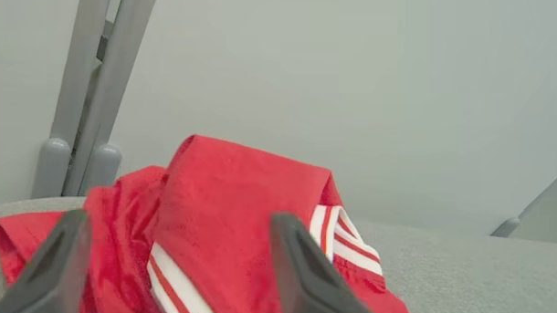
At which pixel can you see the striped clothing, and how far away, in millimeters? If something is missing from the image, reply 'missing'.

<219, 270>, 200 mm

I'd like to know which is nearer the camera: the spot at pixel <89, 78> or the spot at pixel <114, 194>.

The spot at pixel <114, 194>.

